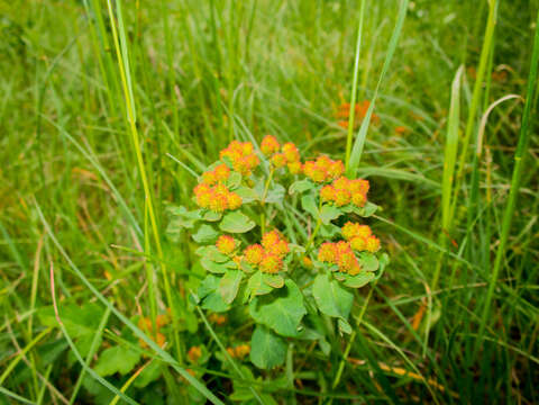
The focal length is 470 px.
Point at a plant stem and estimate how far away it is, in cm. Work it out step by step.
Position in the image: (264, 201)
Edges: (262, 235), (272, 167)
Span in the image = √((272 − 262)² + (235 − 167)²) = 69 px
Real span ≈ 3.9 cm
Distance = focal length × real span ÷ span in the image = 470 × 3.9 ÷ 69 = 26.6 cm
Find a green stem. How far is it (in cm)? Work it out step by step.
Position in the image: (352, 339)
Edges: (332, 388), (376, 280)
Span in the image = √((376 − 332)² + (388 − 280)²) = 117 px
Real span ≈ 6.5 cm
Distance = focal length × real span ÷ span in the image = 470 × 6.5 ÷ 117 = 26.1 cm
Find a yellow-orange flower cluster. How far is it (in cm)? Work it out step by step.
Position in the image: (346, 191)
Edges: (320, 192), (367, 190)
Span in the image = √((367 − 320)² + (192 − 190)²) = 47 px
Real span ≈ 2.3 cm
Distance = focal length × real span ÷ span in the image = 470 × 2.3 ÷ 47 = 23.0 cm
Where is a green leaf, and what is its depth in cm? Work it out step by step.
Position in the image: (74, 318)
Edges: (38, 316), (100, 318)
Span in the image = √((100 − 38)² + (318 − 316)²) = 62 px
Real span ≈ 3.7 cm
Distance = focal length × real span ÷ span in the image = 470 × 3.7 ÷ 62 = 28.0 cm
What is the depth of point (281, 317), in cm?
22.2
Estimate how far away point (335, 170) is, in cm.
24.2
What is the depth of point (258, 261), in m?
0.22
